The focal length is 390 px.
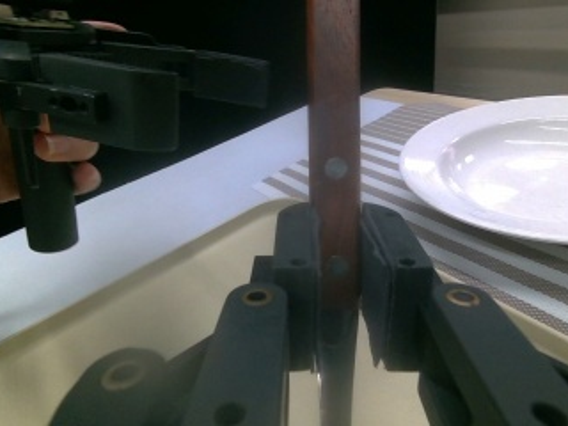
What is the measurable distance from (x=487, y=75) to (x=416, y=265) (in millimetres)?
1552

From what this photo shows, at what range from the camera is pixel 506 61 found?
128.9 centimetres

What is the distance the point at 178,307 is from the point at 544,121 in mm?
332

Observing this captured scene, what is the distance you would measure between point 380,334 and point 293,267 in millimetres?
23

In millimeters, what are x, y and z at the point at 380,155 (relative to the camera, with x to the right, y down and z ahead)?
(98, -58, 386)

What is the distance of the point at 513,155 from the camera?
0.317 meters

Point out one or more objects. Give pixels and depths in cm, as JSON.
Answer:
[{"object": "fork", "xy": [334, 160], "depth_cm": 8.8}]

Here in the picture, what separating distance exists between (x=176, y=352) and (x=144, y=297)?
64 mm

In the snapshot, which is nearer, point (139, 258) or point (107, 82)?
point (107, 82)

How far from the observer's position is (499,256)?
235 mm

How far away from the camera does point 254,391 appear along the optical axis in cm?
5.0

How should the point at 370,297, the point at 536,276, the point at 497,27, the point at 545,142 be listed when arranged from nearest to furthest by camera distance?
the point at 370,297
the point at 536,276
the point at 545,142
the point at 497,27

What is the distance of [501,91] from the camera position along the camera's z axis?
1345 millimetres

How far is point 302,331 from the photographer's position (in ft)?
0.249

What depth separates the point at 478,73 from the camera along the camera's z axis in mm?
1375

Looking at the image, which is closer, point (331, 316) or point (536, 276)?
point (331, 316)

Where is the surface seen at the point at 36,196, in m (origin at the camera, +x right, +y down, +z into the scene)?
(-0.131, -0.009, 0.210)

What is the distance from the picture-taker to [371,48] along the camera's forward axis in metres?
1.033
